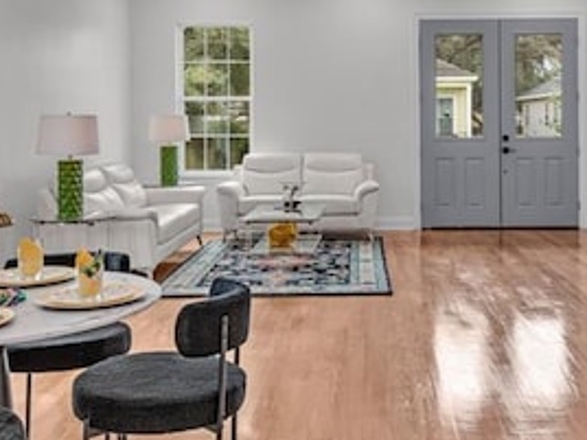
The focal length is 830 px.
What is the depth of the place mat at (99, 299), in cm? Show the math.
Endpoints: (36, 305), (145, 290)
Actual size ≈ 33.0 cm
Apparent size = √((145 − 36)² + (305 − 290)²) = 110 px
Depth = focal length × actual size ÷ apparent size = 830 × 33.0 ÷ 110 = 249.0 cm
